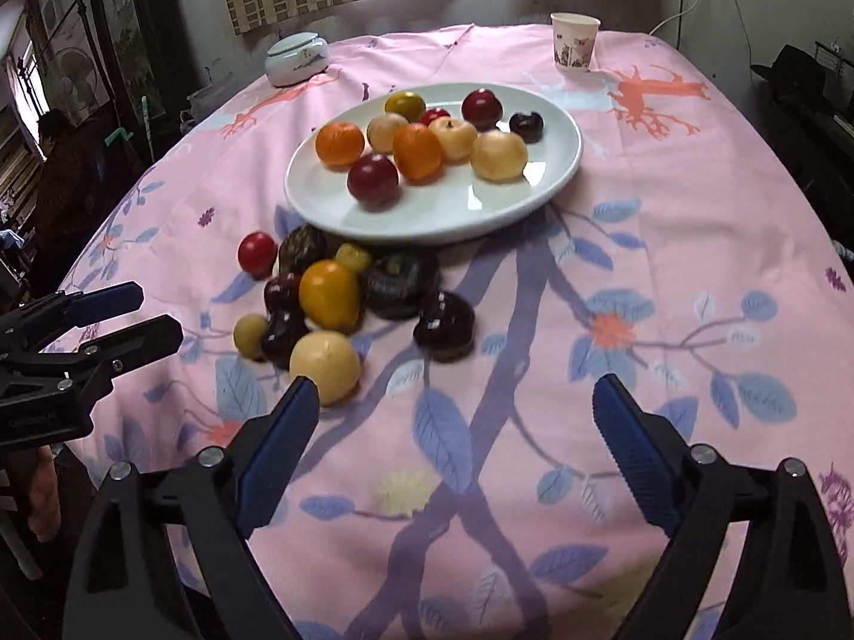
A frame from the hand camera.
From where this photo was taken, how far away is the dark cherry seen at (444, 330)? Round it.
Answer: 0.19 m.
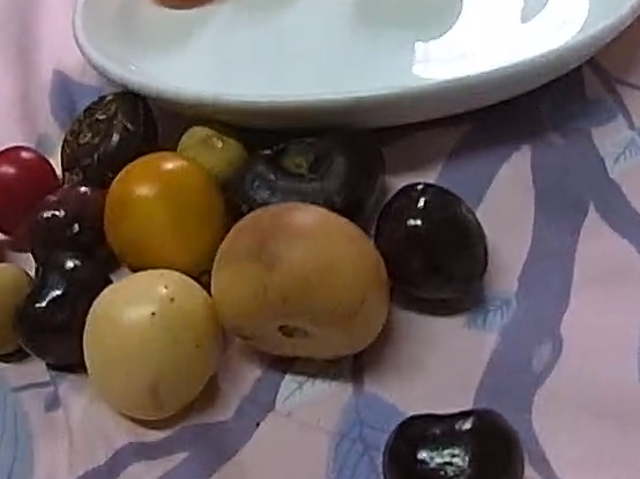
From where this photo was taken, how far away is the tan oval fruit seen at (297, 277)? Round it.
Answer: 0.16 m.
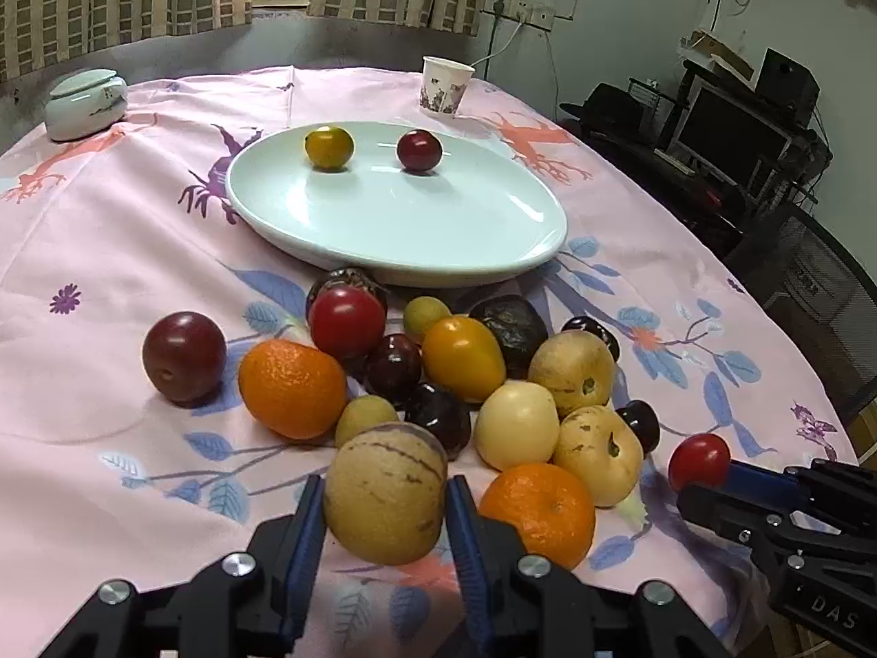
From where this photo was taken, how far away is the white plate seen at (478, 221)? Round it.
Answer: 0.31 m.
